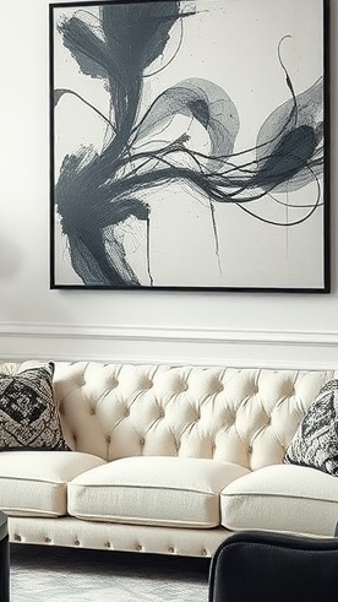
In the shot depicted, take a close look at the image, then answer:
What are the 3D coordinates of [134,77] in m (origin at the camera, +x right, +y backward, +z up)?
(-0.16, -5.80, 1.00)

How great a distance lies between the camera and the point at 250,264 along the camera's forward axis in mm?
5649

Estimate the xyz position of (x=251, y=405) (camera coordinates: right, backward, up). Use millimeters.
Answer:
(335, -5275, -421)

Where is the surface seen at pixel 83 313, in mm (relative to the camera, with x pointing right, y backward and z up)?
(-390, -5955, -56)

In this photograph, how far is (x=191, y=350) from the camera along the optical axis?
5.77 metres

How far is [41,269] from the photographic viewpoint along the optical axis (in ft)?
19.8

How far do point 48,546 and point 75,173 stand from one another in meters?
1.68

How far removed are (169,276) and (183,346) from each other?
32 centimetres

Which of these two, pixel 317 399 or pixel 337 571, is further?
pixel 317 399

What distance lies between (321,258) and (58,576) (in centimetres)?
172

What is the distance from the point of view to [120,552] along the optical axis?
210 inches

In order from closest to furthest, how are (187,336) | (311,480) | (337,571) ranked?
(337,571)
(311,480)
(187,336)

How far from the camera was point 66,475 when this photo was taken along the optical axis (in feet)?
16.5

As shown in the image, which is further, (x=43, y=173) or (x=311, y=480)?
(x=43, y=173)

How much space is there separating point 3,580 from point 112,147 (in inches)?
89.4

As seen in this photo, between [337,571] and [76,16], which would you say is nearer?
[337,571]

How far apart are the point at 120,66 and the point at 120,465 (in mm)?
1862

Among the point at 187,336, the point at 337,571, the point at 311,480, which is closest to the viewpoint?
the point at 337,571

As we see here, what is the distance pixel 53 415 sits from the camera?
540 centimetres

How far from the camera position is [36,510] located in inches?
197

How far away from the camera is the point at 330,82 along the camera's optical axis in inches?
217

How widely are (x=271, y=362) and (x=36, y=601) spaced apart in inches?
61.0

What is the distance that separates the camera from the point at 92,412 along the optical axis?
5529 mm
